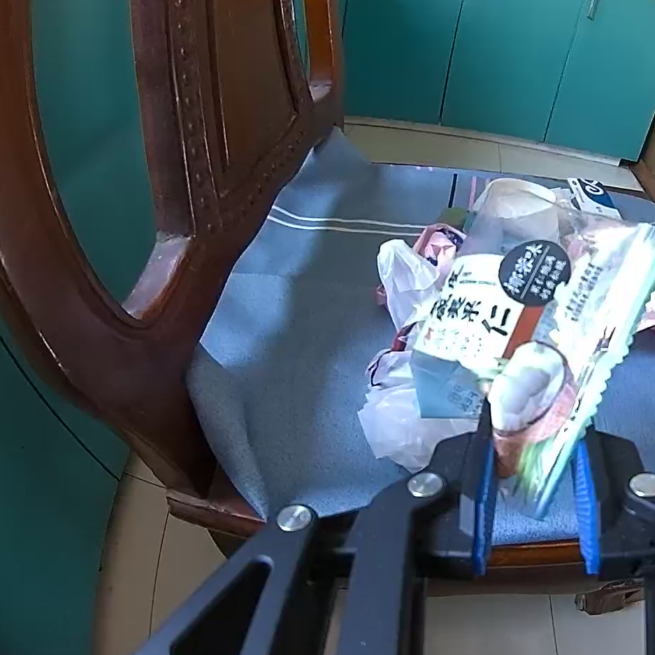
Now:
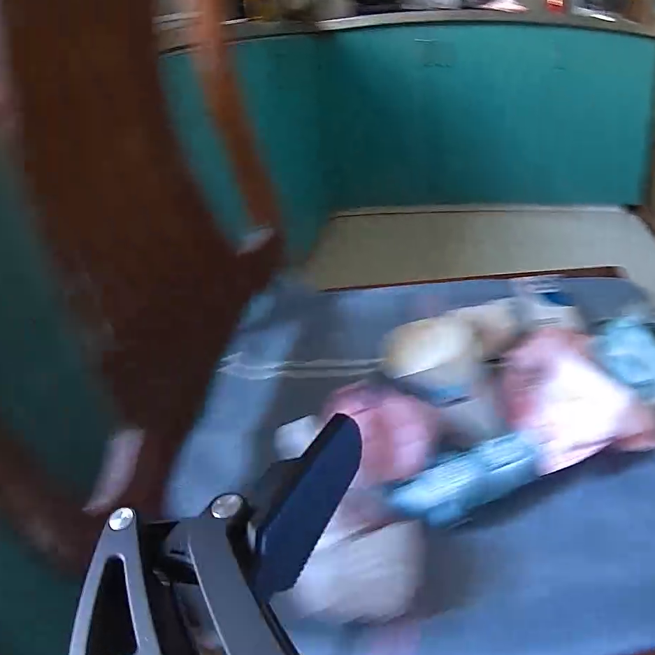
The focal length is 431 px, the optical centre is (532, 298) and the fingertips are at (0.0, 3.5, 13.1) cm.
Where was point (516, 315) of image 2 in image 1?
[575, 202]
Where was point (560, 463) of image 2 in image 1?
[628, 326]
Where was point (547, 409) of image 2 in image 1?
[615, 276]
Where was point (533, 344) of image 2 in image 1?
[593, 225]
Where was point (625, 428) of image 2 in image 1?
out of view
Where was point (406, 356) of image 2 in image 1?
[500, 203]
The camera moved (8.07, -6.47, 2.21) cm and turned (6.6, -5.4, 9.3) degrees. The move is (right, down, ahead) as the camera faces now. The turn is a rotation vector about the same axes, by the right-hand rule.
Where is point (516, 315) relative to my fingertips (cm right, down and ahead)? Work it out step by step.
Same point in image 1: (575, 202)
Lens distortion: small
With the camera's turn undone = (575, 202) rotated by (-6.6, 5.4, -9.3) degrees = (603, 243)
Disparity in x = 603 − 516 = 87 px
Pixels from centre = 603 − 532 = 71 px
Depth = (focal length × move right − pixels from centre × move ahead) / disparity = (431 × 8.07 − 71 × 2.21) / 87 = (3478.17 − 156.91) / 87 = 3321.26 / 87 = 38.2 cm
Right of the camera = (x − centre x) × depth / focal length = (516 − 532) × 38.2 / 431 = -1.4 cm
Down from the camera = (y − centre y) × depth / focal length = (315 − 298) × 38.2 / 431 = 1.5 cm
From the fingertips = (right, down, depth) − fingertips = (-1.4, 1.5, 38.2) − (0.0, 3.5, 13.1) = (-1.4, -2.0, 25.1) cm
Between the fingers? no
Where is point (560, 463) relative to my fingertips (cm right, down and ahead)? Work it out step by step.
Same point in image 1: (628, 326)
Lens distortion: small
With the camera's turn undone = (628, 326) rotated by (-6.6, 5.4, -9.3) degrees = (681, 358)
Disparity in x = 681 − 560 = 121 px
Pixels from centre = 681 − 532 = 149 px
Depth = (focal length × move right − pixels from centre × move ahead) / disparity = (431 × 8.07 − 149 × 2.21) / 121 = (3478.17 − 329.29) / 121 = 3148.88 / 121 = 26.0 cm
Right of the camera ≈ 1.8 cm
Down from the camera ≈ 10.5 cm
From the fingertips = (right, down, depth) − fingertips = (1.8, 10.5, 26.0) − (0.0, 3.5, 13.1) = (1.8, 7.0, 12.9) cm
Between the fingers? no
